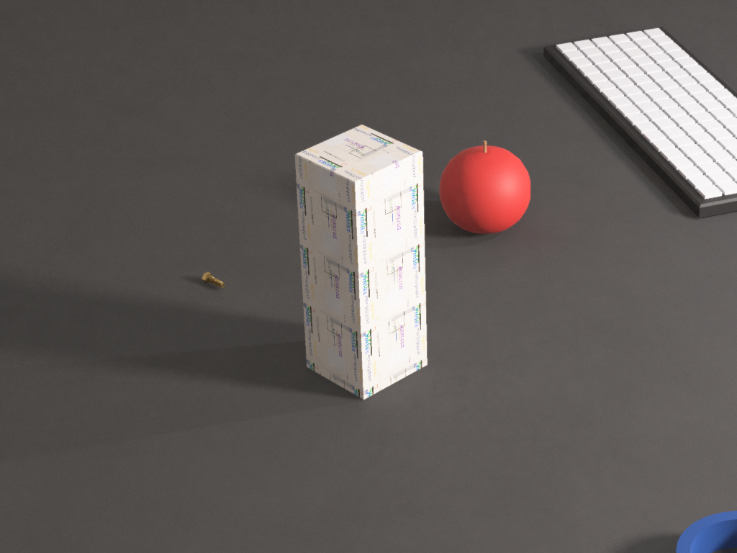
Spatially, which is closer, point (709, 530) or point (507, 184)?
point (709, 530)

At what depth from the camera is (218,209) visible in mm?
1829

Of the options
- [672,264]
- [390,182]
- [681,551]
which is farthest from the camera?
[672,264]

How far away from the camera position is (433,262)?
1737mm

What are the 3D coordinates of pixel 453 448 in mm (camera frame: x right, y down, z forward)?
(61, 125, 1504)

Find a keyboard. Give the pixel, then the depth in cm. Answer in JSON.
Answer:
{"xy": [661, 110], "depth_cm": 193.8}

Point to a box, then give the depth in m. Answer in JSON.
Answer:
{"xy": [363, 259], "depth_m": 1.503}

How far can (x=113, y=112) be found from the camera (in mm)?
2004

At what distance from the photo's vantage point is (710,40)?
2.103 metres

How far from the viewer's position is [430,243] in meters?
1.765

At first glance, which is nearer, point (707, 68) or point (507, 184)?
point (507, 184)

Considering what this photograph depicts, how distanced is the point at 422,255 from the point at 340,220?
0.083m

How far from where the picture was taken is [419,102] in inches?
78.79

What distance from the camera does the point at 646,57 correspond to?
2.033m

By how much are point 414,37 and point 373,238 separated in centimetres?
66.8

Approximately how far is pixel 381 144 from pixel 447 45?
0.618 metres

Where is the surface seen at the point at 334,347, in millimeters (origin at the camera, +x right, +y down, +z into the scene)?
(-26, 54, 1565)

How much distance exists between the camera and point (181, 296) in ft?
5.586

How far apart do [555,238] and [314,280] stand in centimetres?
29.4
